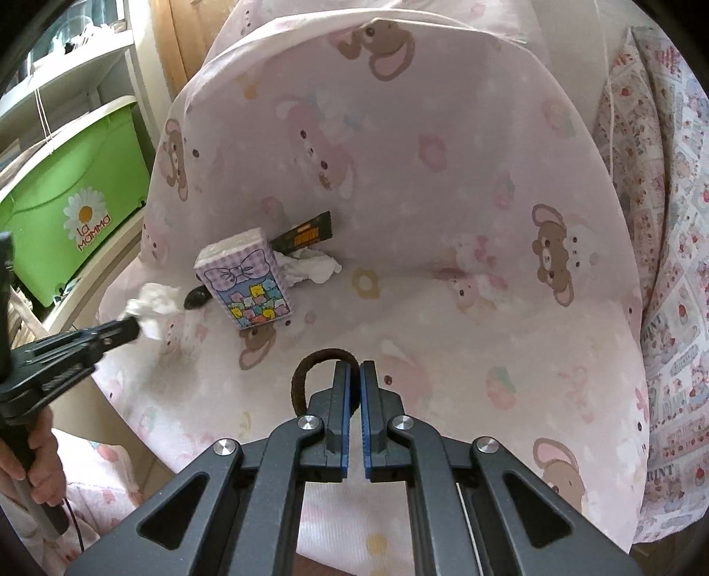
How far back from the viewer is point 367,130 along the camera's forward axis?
15.4 centimetres

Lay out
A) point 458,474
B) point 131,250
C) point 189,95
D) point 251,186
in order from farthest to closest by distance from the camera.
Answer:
point 131,250 > point 251,186 > point 189,95 > point 458,474

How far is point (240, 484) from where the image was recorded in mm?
56

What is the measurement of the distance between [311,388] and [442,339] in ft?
0.314

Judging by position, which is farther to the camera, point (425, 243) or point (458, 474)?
point (425, 243)

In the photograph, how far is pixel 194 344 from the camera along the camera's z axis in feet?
0.692

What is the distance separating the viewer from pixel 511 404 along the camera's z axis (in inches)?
5.58

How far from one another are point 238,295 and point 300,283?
6.7 centimetres

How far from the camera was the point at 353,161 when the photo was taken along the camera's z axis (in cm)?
17.4

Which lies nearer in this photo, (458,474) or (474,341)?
(458,474)

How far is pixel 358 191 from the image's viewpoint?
191mm

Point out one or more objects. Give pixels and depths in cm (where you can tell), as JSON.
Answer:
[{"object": "tissue pack", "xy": [248, 284], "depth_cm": 18.1}, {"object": "brown hair tie", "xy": [306, 370]}]

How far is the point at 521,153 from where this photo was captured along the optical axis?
14.6 cm

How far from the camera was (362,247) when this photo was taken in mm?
223

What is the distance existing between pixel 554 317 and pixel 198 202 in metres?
0.337

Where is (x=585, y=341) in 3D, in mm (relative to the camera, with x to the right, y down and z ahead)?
(183, 34, 155)

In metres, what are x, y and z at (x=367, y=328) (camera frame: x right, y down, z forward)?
(0.010, 0.022, 0.198)

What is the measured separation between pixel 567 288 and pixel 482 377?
0.129 metres
